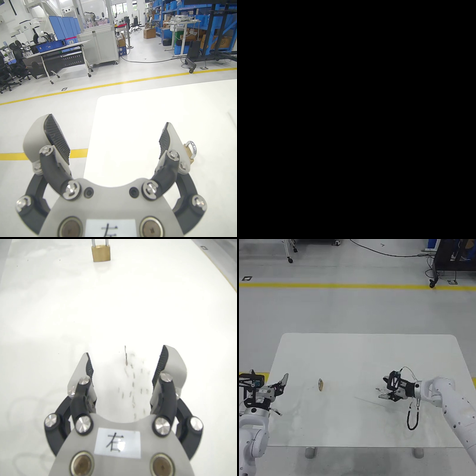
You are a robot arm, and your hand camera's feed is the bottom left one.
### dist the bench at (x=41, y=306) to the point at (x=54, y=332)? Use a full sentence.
The bench at (x=41, y=306) and the point at (x=54, y=332) sit about 7.5 centimetres from each other.

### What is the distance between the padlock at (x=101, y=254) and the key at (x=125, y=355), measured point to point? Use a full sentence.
Measured point to point, the padlock at (x=101, y=254) and the key at (x=125, y=355) are 25.4 centimetres apart.

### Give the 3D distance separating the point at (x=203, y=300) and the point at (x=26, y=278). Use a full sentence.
Taking depth into account, the point at (x=203, y=300) and the point at (x=26, y=278) are 42.6 centimetres apart.

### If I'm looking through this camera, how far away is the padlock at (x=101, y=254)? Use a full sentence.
From where the picture was taken, the padlock at (x=101, y=254) is about 23.3 centimetres away.

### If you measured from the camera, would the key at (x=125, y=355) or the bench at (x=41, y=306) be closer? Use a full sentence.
In the depth comparison of the key at (x=125, y=355) and the bench at (x=41, y=306), the closer one is the key.

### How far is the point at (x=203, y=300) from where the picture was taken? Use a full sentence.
The depth of the point at (x=203, y=300) is 22.3 centimetres.

